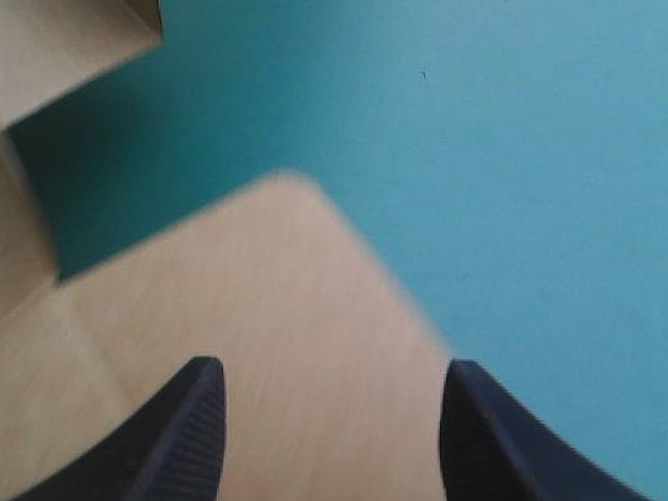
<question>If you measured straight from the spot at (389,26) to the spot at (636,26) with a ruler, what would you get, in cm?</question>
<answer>15.9 centimetres</answer>
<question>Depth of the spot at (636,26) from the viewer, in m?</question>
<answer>0.410 metres</answer>
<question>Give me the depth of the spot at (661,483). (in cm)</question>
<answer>27.5 centimetres</answer>
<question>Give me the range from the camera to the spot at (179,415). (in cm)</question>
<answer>9.4 centimetres</answer>
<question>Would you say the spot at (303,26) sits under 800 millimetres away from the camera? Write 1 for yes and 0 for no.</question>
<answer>1</answer>
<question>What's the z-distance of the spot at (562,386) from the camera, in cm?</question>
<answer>29.8 centimetres</answer>
